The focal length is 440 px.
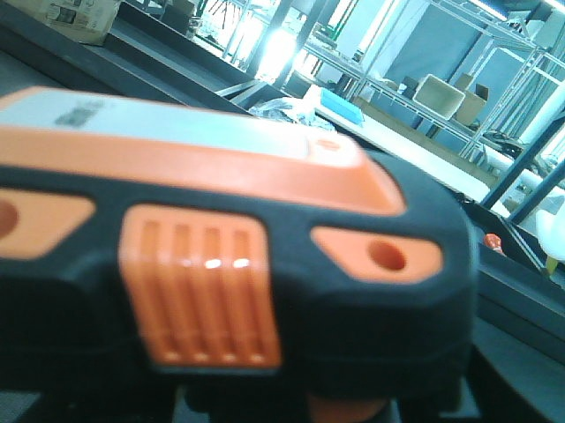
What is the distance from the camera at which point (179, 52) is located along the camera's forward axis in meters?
1.65

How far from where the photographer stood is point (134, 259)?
0.181ft

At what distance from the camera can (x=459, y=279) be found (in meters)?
0.06

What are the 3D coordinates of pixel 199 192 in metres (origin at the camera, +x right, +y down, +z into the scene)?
(-0.012, -0.001, 0.064)

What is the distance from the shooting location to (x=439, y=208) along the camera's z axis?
0.07 m

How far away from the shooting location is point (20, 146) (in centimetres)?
6.7

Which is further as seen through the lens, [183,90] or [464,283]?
[183,90]

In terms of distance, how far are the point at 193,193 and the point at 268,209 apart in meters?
0.01

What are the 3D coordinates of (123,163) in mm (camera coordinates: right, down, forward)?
(-24, -5, 66)

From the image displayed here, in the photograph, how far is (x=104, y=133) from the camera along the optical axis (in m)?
0.07

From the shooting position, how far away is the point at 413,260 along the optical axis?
0.06 metres

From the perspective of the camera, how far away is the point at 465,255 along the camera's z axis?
63mm

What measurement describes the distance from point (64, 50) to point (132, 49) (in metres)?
0.29

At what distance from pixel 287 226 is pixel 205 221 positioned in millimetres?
11

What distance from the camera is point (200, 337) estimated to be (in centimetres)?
6.1

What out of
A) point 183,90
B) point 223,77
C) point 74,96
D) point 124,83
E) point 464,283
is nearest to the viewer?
point 464,283

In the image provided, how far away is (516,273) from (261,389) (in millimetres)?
1123

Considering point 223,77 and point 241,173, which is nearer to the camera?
point 241,173

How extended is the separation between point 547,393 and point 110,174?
0.83 metres

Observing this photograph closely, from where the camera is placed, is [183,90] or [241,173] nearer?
[241,173]

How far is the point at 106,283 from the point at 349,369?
35 mm

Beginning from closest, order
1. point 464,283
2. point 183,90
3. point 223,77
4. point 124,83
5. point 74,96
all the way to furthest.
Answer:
point 464,283
point 74,96
point 124,83
point 183,90
point 223,77

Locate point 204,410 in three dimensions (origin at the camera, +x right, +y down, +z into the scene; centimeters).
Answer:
(-1.4, 4.0, 8.2)
